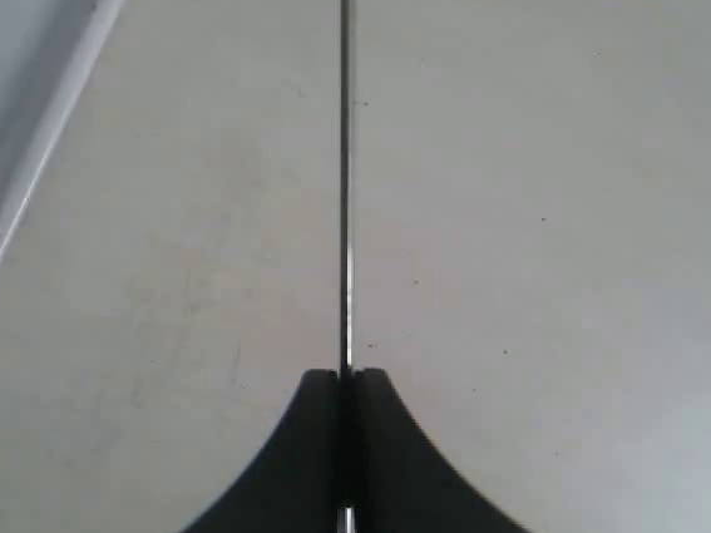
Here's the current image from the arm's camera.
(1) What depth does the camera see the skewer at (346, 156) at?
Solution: Roughly 21 cm
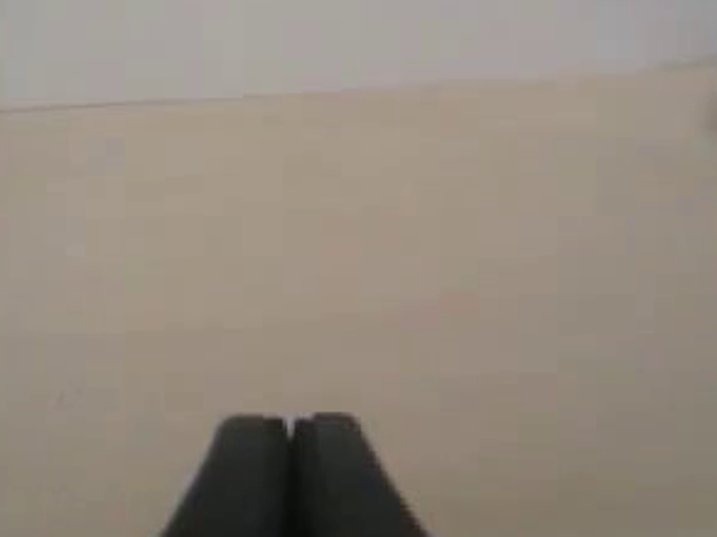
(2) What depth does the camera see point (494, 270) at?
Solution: Roughly 52 cm
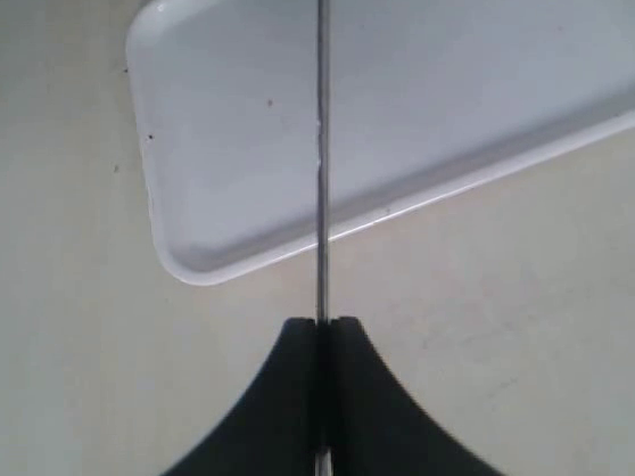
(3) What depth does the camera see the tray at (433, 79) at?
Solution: Roughly 28 cm
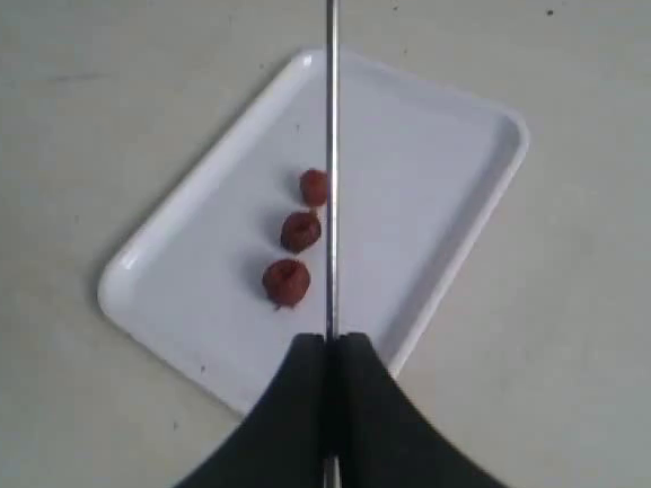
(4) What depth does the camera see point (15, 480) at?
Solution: Roughly 32 cm
